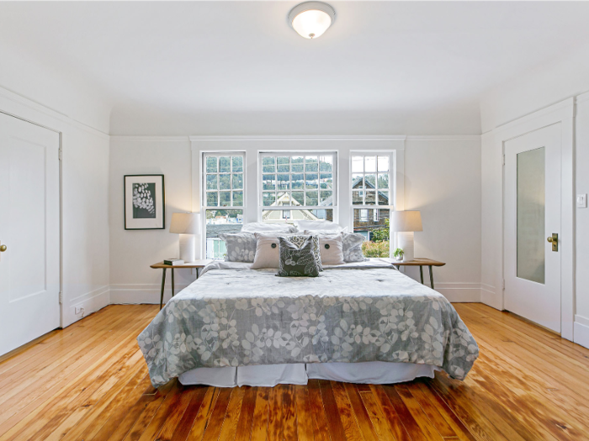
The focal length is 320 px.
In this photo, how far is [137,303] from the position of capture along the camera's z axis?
14.0ft

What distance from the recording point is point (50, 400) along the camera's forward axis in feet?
6.62

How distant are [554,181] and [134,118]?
5002mm

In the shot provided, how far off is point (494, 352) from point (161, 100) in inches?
173

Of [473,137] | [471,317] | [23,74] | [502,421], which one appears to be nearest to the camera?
[502,421]

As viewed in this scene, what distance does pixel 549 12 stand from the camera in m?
2.22

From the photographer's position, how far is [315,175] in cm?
443

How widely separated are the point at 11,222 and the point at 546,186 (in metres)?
5.14

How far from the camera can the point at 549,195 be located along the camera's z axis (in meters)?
3.24

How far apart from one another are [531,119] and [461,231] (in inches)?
61.2

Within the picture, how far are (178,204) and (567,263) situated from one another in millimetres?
4433

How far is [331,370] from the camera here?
7.27ft

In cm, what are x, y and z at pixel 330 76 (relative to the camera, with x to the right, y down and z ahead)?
(37, -149, 325)

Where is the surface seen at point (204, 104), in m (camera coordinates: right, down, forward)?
(-1.15, -1.48, 4.02)

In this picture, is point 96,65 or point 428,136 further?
point 428,136

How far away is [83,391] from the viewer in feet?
7.00

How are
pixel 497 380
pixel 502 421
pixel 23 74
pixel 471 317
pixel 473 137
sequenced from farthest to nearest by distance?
1. pixel 473 137
2. pixel 471 317
3. pixel 23 74
4. pixel 497 380
5. pixel 502 421

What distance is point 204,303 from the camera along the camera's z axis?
2.15 m

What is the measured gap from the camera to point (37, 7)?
7.11ft

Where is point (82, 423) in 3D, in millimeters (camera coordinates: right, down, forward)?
(-1203, 1153, 1784)

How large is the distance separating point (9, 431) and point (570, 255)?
4409 millimetres

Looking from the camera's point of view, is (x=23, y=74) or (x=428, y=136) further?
(x=428, y=136)

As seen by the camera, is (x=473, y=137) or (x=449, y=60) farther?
(x=473, y=137)
